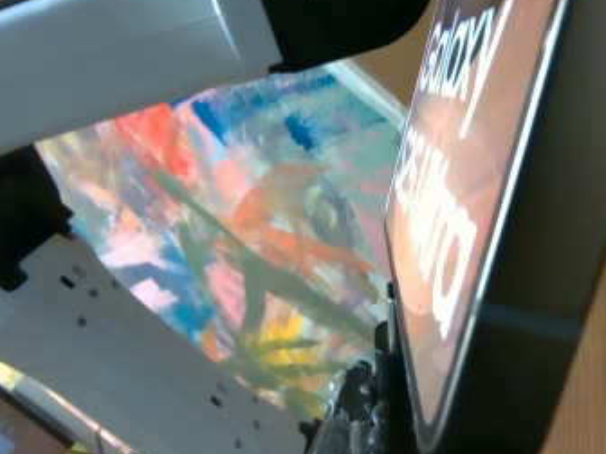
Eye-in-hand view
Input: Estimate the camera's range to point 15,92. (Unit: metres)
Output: Maybe 0.248 m.
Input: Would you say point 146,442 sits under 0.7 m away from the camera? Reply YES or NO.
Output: YES
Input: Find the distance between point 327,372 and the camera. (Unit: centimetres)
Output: Maybe 132.4 cm.
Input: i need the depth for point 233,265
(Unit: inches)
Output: I'd say 47.8 in.
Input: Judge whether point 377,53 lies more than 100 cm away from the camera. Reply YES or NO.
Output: NO
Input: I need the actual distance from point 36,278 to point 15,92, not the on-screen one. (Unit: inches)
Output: ~4.2 in
